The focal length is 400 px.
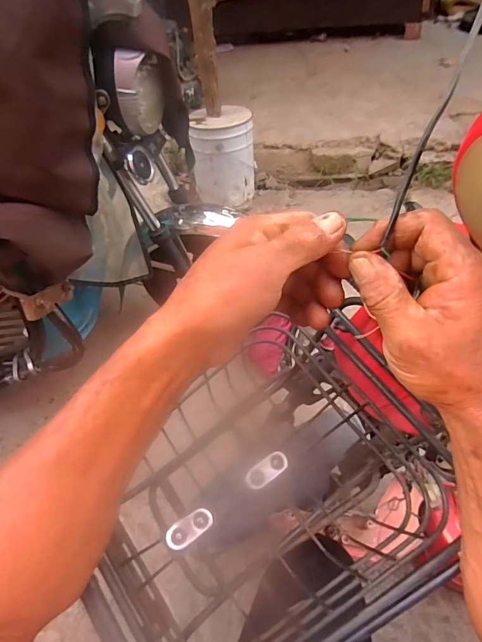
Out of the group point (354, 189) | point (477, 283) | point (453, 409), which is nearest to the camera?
point (477, 283)

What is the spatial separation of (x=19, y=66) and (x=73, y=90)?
0.223 ft

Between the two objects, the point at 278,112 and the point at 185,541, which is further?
the point at 278,112

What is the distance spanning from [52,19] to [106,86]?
1.027ft

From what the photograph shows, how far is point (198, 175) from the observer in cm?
184.3

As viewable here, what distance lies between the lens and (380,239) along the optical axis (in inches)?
9.38

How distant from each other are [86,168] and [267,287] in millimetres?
485

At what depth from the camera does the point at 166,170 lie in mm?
1057

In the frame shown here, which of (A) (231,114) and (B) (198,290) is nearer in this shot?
(B) (198,290)

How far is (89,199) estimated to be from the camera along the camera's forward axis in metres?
0.628

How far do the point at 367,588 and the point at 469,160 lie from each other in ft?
1.048

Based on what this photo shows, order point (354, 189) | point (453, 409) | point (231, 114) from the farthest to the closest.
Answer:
point (354, 189), point (231, 114), point (453, 409)

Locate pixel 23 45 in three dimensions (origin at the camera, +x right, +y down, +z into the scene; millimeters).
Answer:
(-241, -305, 441)

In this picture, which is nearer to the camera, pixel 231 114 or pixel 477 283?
pixel 477 283

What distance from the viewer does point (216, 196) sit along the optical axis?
5.965ft

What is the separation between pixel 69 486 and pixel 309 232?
214 millimetres

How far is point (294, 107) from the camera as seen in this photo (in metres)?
2.341

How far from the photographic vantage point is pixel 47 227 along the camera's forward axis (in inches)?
23.79

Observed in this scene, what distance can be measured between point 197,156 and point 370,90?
1.270 metres

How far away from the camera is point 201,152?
67.61 inches

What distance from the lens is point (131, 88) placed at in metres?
0.734

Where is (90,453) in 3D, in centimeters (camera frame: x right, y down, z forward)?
(-9.4, 8.3, 24.9)

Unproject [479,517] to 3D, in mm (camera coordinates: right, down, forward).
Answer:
(154, 127, 259)
